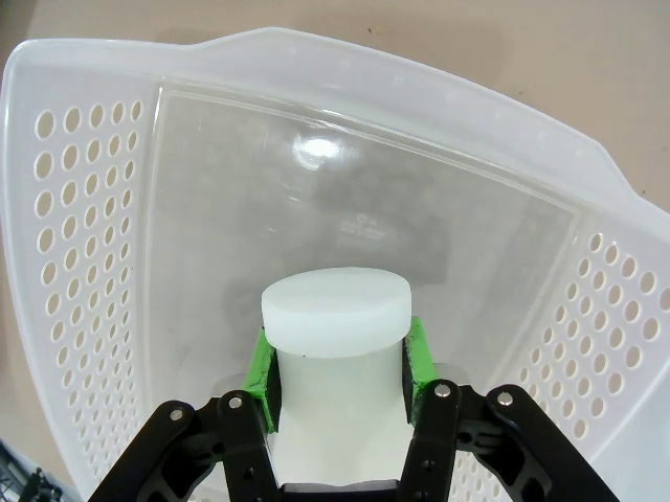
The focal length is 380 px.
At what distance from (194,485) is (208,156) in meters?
0.119

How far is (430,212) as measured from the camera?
147mm

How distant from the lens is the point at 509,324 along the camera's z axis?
167 millimetres

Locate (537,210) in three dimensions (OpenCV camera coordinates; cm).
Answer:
(8.5, -2.1, 14.3)

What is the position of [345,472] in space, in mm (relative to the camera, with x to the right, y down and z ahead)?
(4, 81, 131)

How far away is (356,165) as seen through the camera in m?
0.141

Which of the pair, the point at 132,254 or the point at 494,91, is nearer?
the point at 494,91

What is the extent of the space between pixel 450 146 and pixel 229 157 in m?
0.085

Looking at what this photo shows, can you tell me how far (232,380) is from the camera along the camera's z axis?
18.5 cm

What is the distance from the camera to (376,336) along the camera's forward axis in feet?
0.398

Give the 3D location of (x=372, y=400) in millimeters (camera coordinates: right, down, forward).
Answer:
(13, 48, 126)

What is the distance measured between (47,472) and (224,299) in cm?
36.0

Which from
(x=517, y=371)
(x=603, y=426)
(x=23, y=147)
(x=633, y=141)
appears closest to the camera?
(x=23, y=147)

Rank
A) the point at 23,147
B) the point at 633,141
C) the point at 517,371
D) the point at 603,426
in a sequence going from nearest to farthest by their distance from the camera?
the point at 23,147, the point at 603,426, the point at 633,141, the point at 517,371

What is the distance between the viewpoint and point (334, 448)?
0.421 ft

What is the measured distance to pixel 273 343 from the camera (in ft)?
0.423

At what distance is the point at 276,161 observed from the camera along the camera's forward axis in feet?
0.464

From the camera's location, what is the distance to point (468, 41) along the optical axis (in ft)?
0.394

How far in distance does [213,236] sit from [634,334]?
17.0 centimetres

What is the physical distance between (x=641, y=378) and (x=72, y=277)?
210 millimetres

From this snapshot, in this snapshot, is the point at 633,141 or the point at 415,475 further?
the point at 633,141

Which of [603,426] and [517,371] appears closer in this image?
[603,426]

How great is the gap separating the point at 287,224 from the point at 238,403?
0.074 metres
